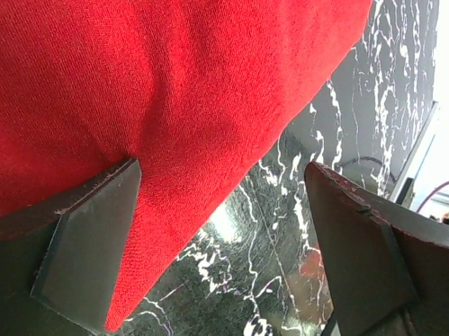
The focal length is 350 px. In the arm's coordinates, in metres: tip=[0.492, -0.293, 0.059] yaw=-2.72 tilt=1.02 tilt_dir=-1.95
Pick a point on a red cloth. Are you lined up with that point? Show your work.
Red cloth: at (162, 35)
Going straight down, the gripper lands at: (194, 160)
Error right in the image ≈ -0.012 m
Error up in the image ≈ 0.055 m
Image right, in the arm's axes = (cos(yaw), sin(yaw)) = (cos(-2.72), sin(-2.72)) = (-0.912, -0.409)
Image up, in the arm's axes = (-sin(yaw), cos(yaw)) = (0.409, -0.912)
Move = error right * image right + error up * image up = -0.012 * (-0.912, -0.409) + 0.055 * (0.409, -0.912) = (0.033, -0.045) m
Target = tip + move = (0.492, -0.293) + (0.033, -0.045) = (0.525, -0.338) m
Distance to move = sqrt(0.033^2 + (-0.045)^2) = 0.056 m
Lined up (within 0.02 m)? 0.056 >= 0.02, so no
